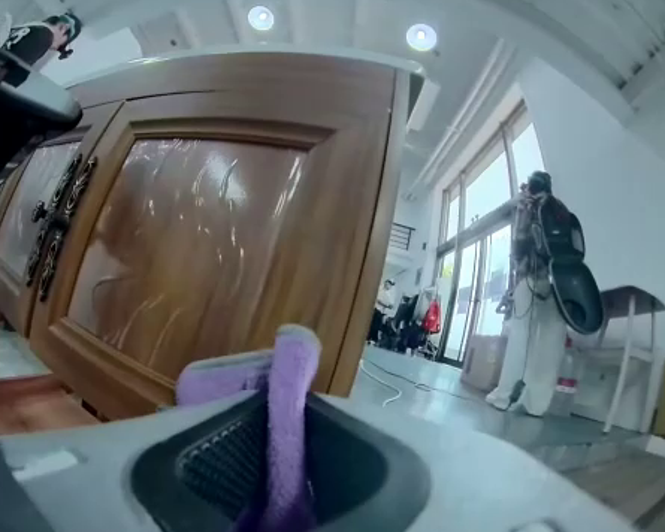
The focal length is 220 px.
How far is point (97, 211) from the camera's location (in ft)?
0.42

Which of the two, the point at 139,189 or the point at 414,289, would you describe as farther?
the point at 414,289

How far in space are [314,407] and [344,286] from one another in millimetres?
63

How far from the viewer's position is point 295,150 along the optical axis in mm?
148

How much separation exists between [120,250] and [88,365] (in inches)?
3.66

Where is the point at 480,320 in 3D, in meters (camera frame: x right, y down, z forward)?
(2.651, 0.917, 3.721)

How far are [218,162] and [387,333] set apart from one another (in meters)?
5.32

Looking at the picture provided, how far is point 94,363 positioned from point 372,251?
0.681ft

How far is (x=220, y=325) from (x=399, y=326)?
16.927ft

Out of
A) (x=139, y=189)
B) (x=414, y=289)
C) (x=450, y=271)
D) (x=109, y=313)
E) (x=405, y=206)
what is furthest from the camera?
(x=405, y=206)

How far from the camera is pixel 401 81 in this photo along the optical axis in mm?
170

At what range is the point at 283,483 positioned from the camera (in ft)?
0.23

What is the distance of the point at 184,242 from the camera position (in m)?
0.13

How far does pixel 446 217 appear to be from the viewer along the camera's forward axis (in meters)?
6.00

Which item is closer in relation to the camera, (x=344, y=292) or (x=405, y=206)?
(x=344, y=292)

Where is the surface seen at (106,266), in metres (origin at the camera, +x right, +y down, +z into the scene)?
(-0.170, -0.002, 0.120)

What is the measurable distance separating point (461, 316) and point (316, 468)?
5.00m

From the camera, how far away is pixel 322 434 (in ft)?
0.26

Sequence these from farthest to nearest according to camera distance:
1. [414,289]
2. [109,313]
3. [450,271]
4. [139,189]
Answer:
[414,289] → [450,271] → [139,189] → [109,313]

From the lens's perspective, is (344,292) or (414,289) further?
(414,289)

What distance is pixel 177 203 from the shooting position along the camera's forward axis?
13.5 cm

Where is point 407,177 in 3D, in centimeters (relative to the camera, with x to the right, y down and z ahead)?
(238.3, -276.3, 689.6)

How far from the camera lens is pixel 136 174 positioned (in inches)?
5.48
